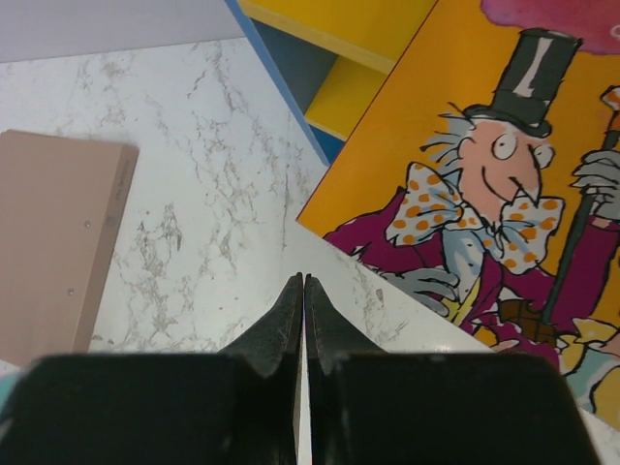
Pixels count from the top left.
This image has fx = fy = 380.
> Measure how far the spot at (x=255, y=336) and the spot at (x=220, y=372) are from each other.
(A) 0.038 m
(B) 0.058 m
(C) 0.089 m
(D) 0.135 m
B
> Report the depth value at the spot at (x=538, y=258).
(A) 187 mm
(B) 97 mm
B
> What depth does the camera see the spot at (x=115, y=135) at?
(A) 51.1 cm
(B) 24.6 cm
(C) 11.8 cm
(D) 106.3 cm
A
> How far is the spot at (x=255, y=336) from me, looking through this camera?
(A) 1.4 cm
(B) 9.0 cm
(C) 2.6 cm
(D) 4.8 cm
B
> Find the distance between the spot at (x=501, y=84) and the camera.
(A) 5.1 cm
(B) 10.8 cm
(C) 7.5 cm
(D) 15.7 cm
B
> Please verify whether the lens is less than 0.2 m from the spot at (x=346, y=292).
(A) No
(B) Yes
A
